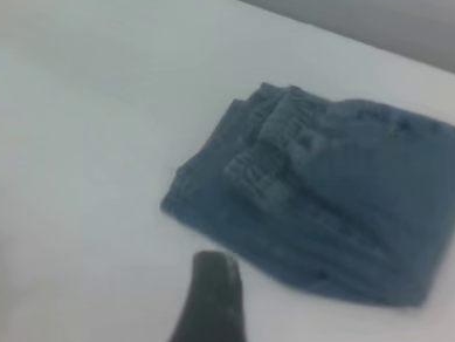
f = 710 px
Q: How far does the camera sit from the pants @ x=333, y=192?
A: roughly 67.8 cm
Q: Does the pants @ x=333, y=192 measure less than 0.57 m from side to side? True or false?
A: true
